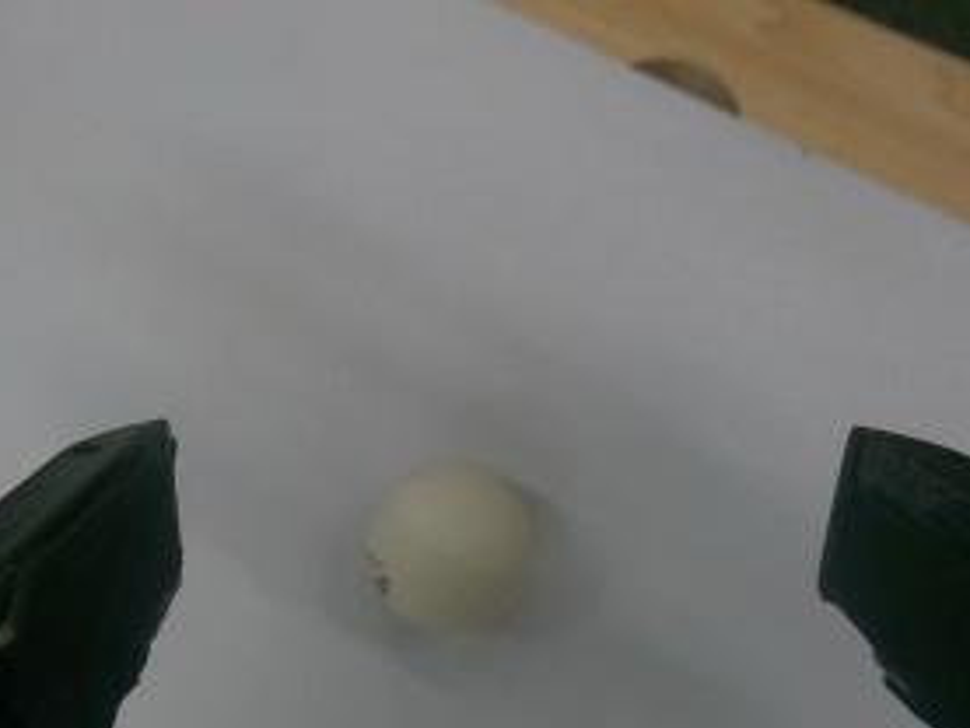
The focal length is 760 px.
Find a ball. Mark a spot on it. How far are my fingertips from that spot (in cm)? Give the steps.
Where the fingertips would meet: at (482, 463), depth ≈ 11.2 cm
Ball: at (453, 519), depth ≈ 17.2 cm
Forward = object depth − fingertip depth = 17.2 − 11.2 = 6.0 cm
Right of the fingertips ≈ -0.2 cm
Down from the fingertips ≈ 1.6 cm
Straight-line distance = √(forward² + right² + down²) = √(6.0² + (-0.2)² + 1.6²) = 6.2 cm
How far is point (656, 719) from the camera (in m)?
0.195
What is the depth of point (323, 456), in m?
0.216
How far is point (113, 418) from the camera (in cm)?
21.7
